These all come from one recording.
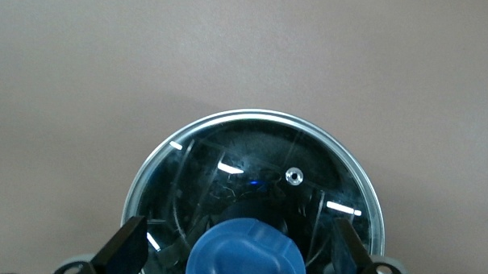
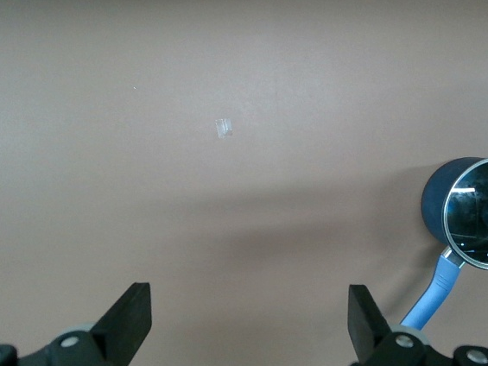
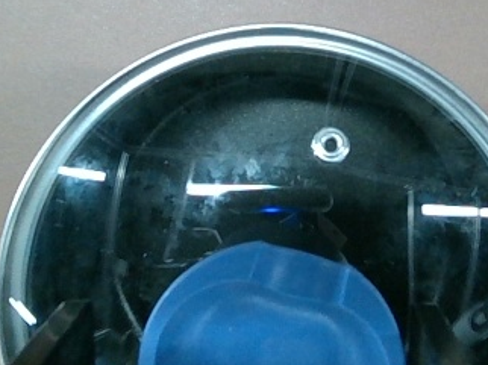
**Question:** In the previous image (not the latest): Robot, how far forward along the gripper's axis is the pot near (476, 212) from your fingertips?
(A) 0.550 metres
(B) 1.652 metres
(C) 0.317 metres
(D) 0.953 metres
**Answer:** C

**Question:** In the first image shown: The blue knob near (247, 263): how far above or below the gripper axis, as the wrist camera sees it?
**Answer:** down: 0.018 metres

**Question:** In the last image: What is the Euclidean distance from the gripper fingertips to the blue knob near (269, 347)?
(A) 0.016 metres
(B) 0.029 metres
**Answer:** B

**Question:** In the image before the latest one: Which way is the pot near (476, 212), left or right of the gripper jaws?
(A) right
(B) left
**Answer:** A

